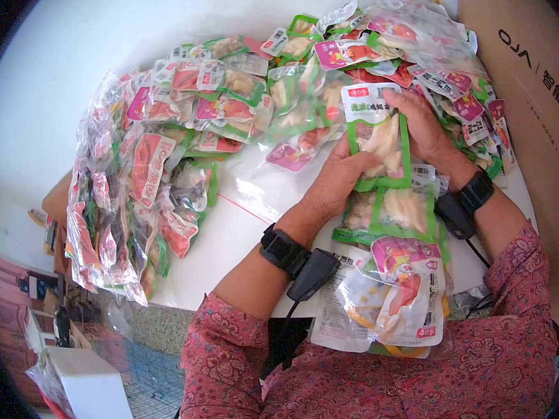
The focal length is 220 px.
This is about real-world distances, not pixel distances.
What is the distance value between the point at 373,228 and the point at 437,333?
14.5 cm

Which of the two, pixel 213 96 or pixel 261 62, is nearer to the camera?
pixel 213 96

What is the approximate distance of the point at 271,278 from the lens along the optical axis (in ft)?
0.80

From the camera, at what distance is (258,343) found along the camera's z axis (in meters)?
0.23

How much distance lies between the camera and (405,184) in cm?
24.4

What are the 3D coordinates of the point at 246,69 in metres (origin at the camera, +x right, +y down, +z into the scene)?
(-0.077, -0.308, 0.396)

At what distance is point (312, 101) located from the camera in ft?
1.10

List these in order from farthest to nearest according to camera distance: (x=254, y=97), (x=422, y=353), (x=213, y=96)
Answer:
(x=254, y=97)
(x=213, y=96)
(x=422, y=353)

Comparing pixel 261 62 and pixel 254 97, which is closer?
pixel 254 97

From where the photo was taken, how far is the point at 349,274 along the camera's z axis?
222mm

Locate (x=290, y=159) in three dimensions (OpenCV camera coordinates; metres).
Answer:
(0.016, -0.079, 0.333)

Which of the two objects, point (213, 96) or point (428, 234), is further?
point (213, 96)

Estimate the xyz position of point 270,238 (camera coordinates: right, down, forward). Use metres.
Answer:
(-0.010, 0.034, 0.249)

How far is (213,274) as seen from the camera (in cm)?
34.1

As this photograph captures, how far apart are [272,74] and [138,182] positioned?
354 mm

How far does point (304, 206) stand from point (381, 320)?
0.521ft

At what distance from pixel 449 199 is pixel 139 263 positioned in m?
0.49

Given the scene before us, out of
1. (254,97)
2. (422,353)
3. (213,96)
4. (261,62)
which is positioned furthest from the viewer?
(261,62)

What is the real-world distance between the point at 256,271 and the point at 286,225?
0.218 feet

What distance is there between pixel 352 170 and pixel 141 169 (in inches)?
14.27

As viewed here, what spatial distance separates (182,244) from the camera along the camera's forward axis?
341 millimetres

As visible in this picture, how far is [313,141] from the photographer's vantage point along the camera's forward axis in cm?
32.9

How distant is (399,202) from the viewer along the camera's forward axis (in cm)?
23.0
